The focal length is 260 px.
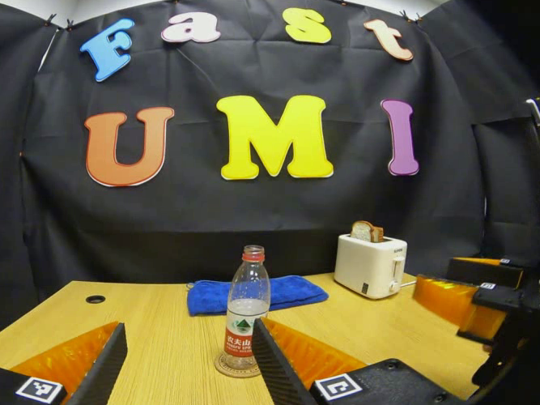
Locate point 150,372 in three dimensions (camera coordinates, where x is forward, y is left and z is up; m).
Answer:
(0.270, 0.153, -0.282)

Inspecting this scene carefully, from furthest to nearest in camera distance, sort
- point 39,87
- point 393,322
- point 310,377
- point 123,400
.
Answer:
1. point 39,87
2. point 393,322
3. point 123,400
4. point 310,377

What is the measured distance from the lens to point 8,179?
478 millimetres

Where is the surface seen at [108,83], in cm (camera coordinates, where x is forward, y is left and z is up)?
(68.6, 51.7, 49.6)

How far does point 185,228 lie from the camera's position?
0.673 m

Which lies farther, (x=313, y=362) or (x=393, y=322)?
(x=393, y=322)

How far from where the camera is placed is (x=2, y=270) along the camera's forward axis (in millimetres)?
417

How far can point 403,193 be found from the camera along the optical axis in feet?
2.721

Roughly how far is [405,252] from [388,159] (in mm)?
366

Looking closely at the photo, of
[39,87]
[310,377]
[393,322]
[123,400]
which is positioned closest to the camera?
[310,377]

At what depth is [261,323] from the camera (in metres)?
0.140

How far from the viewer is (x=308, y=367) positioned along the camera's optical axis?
9.4 centimetres

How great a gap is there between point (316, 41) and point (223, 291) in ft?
3.361

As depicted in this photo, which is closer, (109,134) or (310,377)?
(310,377)

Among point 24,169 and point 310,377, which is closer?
point 310,377

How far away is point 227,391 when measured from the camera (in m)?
0.256

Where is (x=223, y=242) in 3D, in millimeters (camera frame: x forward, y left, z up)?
(696, 125, -125)

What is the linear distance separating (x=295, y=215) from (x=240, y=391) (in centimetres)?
54.8

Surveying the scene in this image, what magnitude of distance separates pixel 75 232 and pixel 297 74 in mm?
932

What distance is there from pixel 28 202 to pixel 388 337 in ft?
3.403

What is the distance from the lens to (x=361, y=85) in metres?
0.823

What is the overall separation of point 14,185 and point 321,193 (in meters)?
0.951

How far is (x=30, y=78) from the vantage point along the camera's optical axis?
1.766 ft
